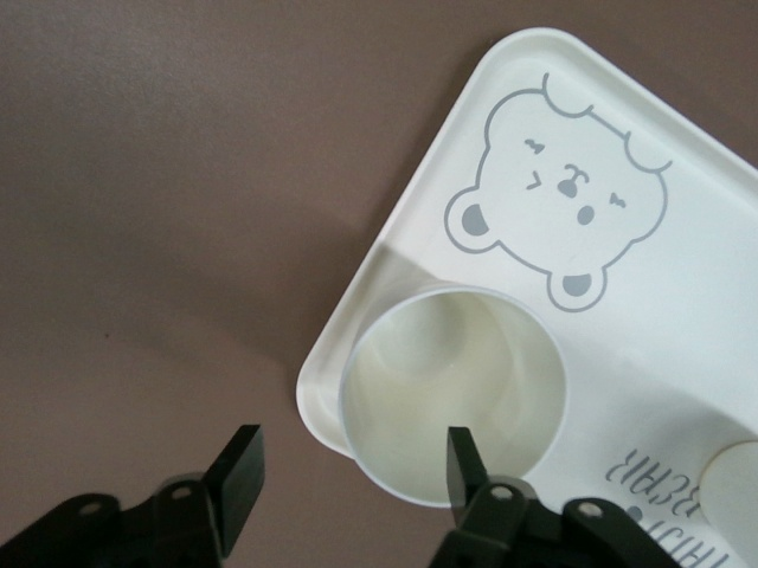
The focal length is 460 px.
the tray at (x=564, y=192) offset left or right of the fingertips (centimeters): 9.9 right
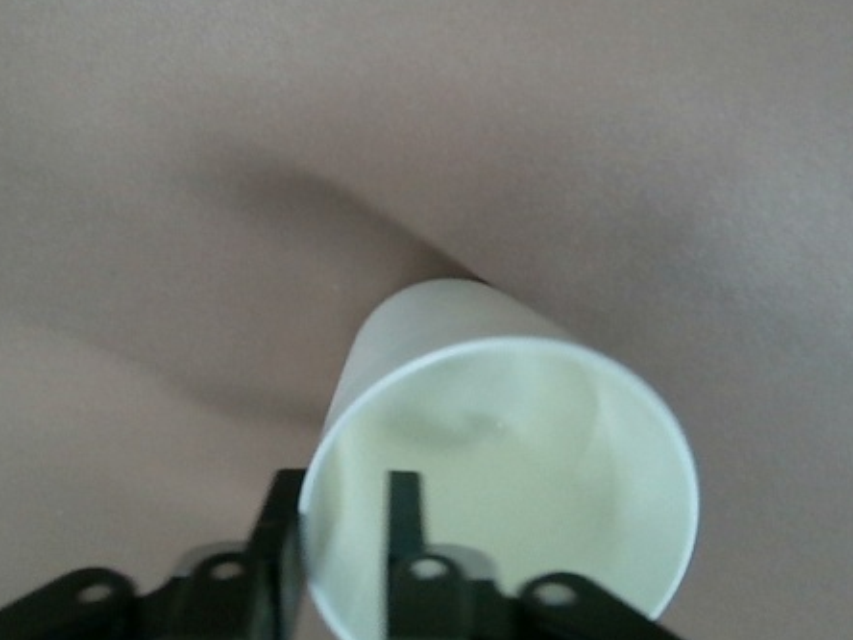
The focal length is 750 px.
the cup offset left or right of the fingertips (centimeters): 5.4 right
